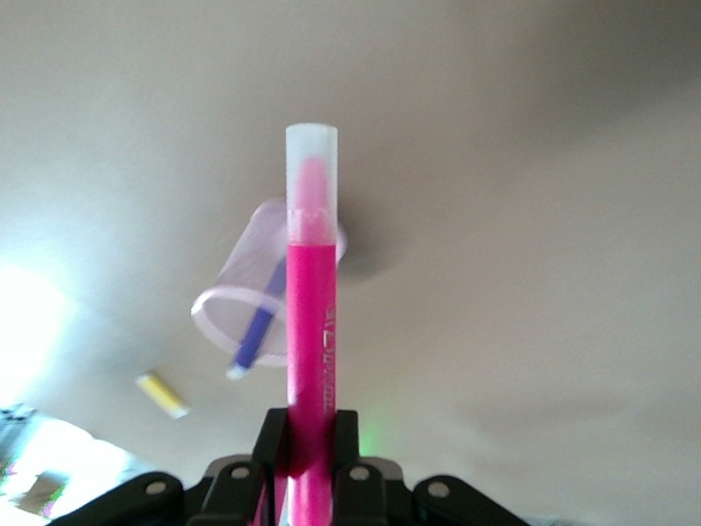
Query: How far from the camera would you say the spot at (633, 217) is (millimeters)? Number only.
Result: 293
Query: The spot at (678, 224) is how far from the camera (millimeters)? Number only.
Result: 288
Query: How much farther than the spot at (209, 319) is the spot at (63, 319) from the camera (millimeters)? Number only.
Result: 324
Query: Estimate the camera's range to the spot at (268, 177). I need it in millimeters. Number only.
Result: 350
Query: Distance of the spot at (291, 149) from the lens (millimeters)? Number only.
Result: 141
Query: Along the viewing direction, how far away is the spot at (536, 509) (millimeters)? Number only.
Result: 744
